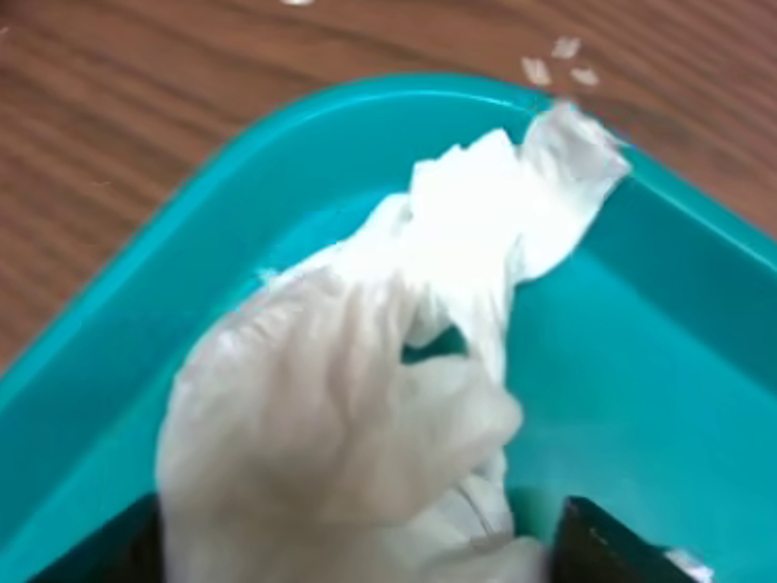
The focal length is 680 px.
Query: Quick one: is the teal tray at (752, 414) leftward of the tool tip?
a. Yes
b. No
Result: b
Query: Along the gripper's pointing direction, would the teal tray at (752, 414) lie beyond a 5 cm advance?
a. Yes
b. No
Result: b
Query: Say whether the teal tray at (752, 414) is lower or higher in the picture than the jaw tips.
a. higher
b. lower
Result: a
